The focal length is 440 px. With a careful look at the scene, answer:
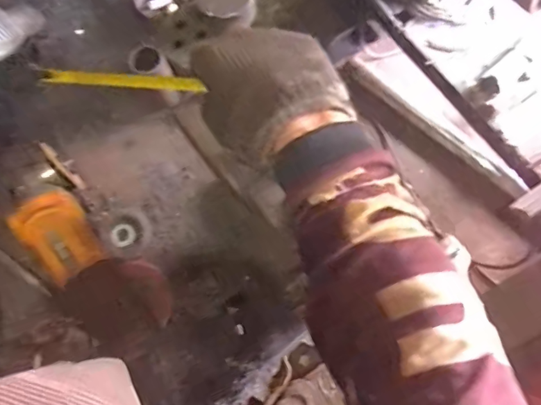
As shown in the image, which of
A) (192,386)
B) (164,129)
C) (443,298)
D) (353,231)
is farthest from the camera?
(164,129)

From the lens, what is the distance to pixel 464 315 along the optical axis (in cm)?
23.8

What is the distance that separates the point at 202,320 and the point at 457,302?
322mm

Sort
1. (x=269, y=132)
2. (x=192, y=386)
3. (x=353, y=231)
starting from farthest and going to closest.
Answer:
(x=192, y=386) → (x=269, y=132) → (x=353, y=231)

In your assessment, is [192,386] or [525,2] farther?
[525,2]

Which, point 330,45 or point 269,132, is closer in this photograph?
point 269,132

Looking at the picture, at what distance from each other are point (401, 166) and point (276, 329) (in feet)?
3.504

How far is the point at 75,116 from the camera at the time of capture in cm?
59.9

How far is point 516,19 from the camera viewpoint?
4.010ft

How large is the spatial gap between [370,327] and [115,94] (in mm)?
480

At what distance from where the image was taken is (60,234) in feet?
1.604

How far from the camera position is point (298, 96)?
0.991 ft

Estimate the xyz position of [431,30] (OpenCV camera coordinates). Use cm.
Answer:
(43.9, -46.8, 118.5)

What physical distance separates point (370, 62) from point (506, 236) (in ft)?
2.386

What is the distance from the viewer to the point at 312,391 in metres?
1.201

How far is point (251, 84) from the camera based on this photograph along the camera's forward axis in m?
0.309

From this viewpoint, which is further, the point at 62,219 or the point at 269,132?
the point at 62,219

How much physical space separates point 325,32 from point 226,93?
1.225 m

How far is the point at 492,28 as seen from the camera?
3.903ft

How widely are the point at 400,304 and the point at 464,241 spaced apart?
1.178 metres

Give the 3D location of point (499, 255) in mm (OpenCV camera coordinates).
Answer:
(675, 157, 1269)

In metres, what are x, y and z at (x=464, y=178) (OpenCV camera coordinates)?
(0.649, -0.080, 1.451)

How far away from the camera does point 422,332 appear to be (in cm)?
23.2
